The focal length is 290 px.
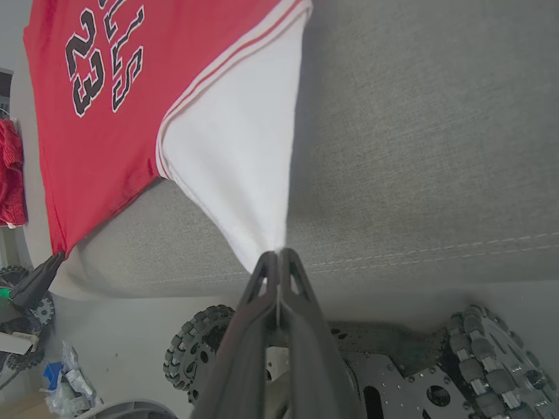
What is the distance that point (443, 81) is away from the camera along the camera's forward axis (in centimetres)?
11.8

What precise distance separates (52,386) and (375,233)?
2.240m

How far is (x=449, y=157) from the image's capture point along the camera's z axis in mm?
117

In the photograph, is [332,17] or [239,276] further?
[239,276]

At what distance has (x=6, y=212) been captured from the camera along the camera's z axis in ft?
1.622

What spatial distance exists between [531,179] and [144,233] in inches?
10.44

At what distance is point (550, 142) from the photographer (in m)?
0.099

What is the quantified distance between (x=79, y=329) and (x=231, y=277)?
169.3 cm

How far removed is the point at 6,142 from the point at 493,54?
641mm

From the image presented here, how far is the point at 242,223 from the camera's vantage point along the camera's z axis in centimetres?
13.9

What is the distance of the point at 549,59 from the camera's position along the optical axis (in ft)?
0.323

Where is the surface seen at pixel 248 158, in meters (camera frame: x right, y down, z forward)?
(-0.016, -0.026, 0.148)

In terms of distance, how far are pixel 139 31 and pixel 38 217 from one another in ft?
1.253

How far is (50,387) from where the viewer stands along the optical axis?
1.553 meters

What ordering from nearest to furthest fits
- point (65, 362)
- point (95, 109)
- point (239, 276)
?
1. point (239, 276)
2. point (95, 109)
3. point (65, 362)

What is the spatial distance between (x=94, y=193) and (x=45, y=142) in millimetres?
164

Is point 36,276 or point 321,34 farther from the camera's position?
point 36,276

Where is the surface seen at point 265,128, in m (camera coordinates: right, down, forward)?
(-0.007, -0.040, 0.149)

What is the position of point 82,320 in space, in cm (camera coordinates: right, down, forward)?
(-101.0, 56.7, 139.3)

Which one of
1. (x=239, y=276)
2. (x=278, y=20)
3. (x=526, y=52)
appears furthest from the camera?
(x=239, y=276)

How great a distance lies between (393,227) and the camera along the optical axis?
0.130 meters

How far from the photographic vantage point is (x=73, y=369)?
4.885 ft

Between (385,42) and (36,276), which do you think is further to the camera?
(36,276)
